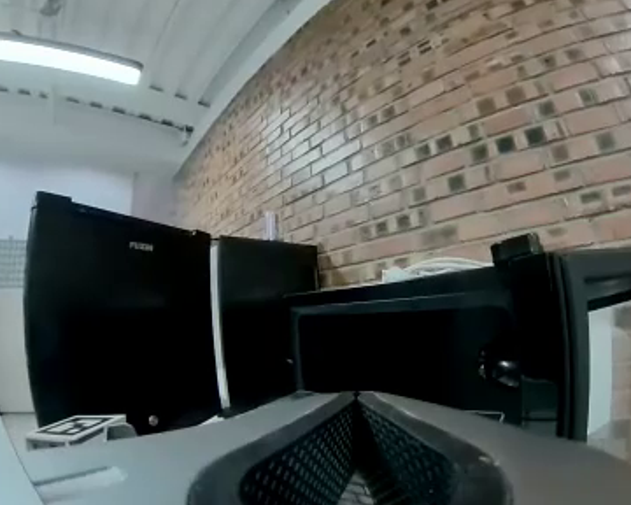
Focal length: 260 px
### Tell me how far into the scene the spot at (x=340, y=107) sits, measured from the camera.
938 mm

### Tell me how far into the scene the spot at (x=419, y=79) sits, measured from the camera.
691 mm

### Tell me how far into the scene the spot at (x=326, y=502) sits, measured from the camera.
76 mm

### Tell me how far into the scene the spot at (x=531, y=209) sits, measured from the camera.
462 mm

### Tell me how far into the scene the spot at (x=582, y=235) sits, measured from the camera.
378 mm

